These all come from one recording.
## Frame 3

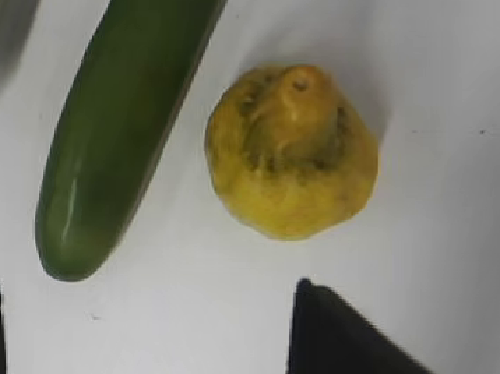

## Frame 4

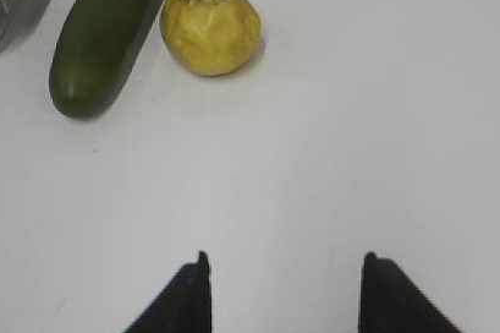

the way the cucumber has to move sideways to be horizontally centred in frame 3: right.
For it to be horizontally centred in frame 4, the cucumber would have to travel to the right.
